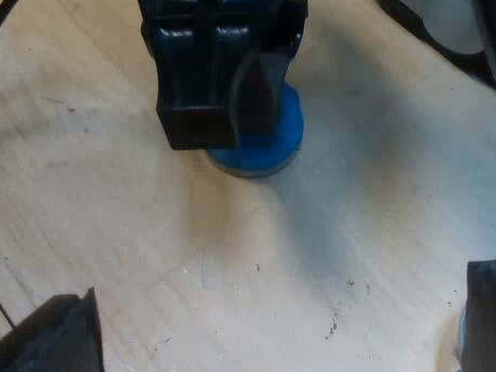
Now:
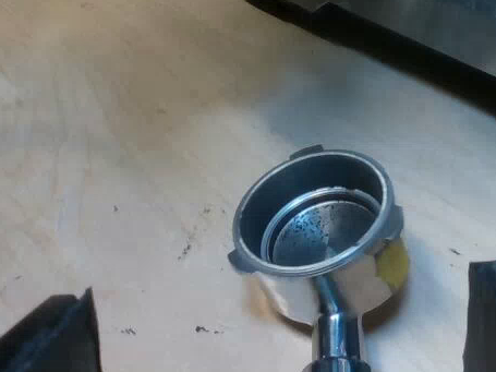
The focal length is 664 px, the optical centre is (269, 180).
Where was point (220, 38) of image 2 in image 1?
[353, 55]
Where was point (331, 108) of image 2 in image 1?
[474, 168]
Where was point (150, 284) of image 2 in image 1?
[300, 366]
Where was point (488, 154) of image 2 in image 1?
out of view
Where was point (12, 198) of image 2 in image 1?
[151, 239]
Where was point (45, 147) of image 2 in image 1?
[178, 178]
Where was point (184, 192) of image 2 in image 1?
[326, 256]
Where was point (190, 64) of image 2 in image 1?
[323, 87]
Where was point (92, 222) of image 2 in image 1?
[235, 280]
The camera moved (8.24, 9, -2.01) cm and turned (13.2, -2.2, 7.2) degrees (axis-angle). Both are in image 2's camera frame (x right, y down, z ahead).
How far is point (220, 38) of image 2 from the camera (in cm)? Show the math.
In image 1: (353, 55)
Lens distortion: small
Without the rotation = (353, 55) rotated by (-13.2, 2.2, -7.2) degrees = (371, 198)
Parallax in y = 198 - 38 = 160 px
Pixels from centre = 198 - 180 = 18 px
Depth = (focal length × move down - pixels from centre × move ahead) / parallax = (664 × 9 - 18 × (-2.01)) / 160 = (5976 - (-36.18)) / 160 = 6012.18 / 160 = 37.6 cm
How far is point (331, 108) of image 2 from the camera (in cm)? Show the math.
In image 1: (474, 168)
Lens distortion: small
Without the rotation = (474, 168) rotated by (-13.2, 2.2, -7.2) degrees = (513, 295)
Parallax in y = 295 - 108 = 187 px
Pixels from centre = 295 - 180 = 115 px
Depth = (focal length × move down - pixels from centre × move ahead) / parallax = (664 × 9 - 115 × (-2.01)) / 187 = (5976 - (-231.15)) / 187 = 6207.15 / 187 = 33.2 cm
